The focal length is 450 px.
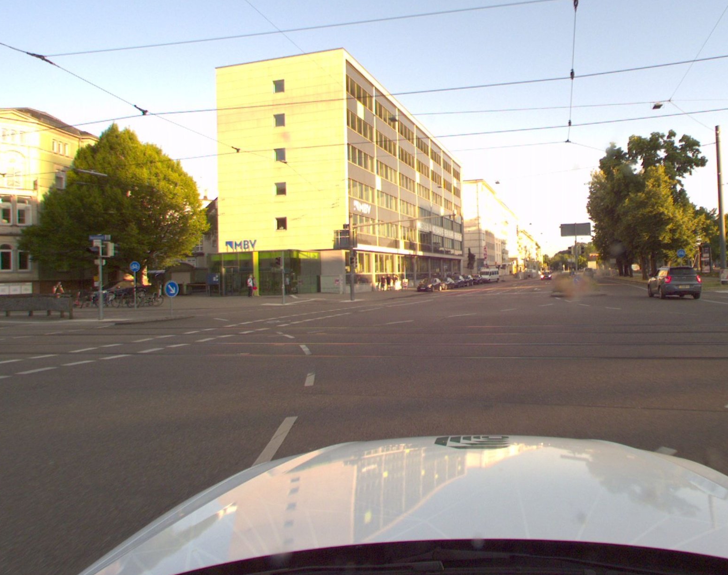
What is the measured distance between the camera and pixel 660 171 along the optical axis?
36289 millimetres

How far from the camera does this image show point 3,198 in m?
46.8

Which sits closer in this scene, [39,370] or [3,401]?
[3,401]

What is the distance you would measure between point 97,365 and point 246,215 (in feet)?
129

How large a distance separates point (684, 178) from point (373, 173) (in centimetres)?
3380

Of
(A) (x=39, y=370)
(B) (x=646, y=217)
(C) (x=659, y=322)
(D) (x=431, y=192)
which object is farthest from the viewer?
(D) (x=431, y=192)

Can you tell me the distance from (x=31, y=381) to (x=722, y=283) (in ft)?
127

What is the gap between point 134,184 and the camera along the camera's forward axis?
4463 cm

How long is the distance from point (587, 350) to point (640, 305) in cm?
1097

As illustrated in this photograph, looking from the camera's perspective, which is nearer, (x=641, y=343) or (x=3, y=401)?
(x=3, y=401)

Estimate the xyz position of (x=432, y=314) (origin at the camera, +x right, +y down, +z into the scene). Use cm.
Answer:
(264, 96, 1661)

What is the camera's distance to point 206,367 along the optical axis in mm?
8560

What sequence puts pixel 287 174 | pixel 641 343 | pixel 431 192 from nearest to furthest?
1. pixel 641 343
2. pixel 287 174
3. pixel 431 192

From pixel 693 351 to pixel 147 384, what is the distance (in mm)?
8595

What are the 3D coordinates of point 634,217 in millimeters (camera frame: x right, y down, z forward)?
(25301, -6363, 37804)

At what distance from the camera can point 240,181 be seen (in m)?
47.9

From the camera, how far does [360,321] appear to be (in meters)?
15.3

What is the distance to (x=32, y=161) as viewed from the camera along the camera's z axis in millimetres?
47713

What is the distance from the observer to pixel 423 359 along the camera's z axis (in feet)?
26.1

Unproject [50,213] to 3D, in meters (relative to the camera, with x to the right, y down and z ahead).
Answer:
(-23.63, -5.94, 41.81)

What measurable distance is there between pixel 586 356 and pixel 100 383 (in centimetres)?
757

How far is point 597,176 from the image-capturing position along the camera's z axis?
65165 mm

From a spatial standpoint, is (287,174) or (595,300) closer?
(595,300)
